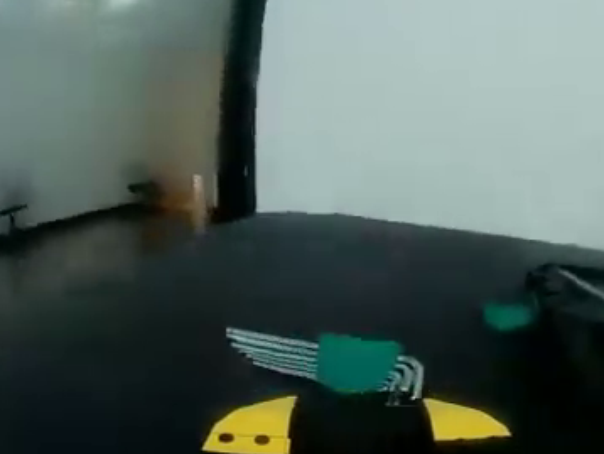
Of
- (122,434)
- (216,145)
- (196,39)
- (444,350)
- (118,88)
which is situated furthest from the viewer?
(216,145)

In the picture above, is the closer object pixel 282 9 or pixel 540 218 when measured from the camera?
pixel 540 218

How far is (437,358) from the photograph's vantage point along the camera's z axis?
199 mm

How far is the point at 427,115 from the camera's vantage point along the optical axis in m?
0.543

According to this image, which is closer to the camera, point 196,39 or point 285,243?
point 285,243

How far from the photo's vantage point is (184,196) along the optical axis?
24.38 inches

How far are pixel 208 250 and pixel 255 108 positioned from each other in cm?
35.5

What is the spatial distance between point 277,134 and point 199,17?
0.275 metres

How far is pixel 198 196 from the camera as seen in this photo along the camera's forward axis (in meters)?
0.644

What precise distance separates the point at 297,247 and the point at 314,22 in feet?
1.418

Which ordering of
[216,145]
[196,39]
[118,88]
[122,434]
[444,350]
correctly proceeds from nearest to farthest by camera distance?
[122,434] < [444,350] < [118,88] < [196,39] < [216,145]

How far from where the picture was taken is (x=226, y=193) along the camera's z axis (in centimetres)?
70.8

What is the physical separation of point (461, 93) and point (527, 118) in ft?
0.379

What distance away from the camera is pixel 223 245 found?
46.9cm

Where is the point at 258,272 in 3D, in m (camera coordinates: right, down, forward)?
(-0.045, 0.046, 0.366)

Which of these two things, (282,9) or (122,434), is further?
(282,9)

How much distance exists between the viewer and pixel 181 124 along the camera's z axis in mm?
580

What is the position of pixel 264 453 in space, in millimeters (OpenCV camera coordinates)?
(-12, 55, 75)

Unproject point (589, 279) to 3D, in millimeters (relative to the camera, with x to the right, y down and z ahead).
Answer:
(242, 43, 230)

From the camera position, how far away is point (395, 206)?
601mm

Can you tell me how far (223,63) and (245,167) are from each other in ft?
0.704

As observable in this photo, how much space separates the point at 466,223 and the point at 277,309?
405 millimetres

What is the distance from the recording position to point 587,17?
14.65 inches
